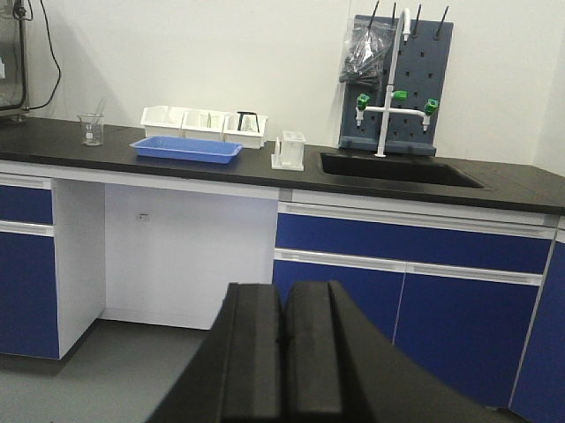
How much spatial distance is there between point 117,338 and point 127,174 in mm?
789

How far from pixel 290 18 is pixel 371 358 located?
1.892 meters

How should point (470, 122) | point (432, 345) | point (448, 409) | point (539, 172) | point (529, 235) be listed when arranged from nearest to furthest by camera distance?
point (448, 409) → point (529, 235) → point (432, 345) → point (539, 172) → point (470, 122)

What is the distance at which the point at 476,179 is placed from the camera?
1.494 metres

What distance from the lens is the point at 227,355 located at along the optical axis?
8.3 centimetres

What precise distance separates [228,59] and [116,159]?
790mm

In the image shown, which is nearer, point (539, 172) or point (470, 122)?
point (539, 172)

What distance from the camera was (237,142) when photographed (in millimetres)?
1684

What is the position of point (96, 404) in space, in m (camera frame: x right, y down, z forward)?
(-0.577, 0.633, 1.380)

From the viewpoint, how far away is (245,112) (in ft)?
5.693

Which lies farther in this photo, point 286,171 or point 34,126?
point 34,126

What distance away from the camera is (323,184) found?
1.222 metres

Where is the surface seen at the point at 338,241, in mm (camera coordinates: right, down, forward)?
(165, 121, 1287)

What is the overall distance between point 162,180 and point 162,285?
65.1 centimetres

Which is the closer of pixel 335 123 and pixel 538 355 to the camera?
pixel 538 355

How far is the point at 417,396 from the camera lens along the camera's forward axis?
69mm

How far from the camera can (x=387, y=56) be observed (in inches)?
69.97

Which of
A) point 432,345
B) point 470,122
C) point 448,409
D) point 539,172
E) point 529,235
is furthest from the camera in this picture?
point 470,122

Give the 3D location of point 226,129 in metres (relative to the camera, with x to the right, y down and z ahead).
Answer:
(-0.213, -0.270, 1.667)

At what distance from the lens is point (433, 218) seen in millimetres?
1255

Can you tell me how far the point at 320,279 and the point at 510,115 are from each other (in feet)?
3.836

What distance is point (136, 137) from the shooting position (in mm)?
1683

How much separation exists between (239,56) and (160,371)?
1.274 meters
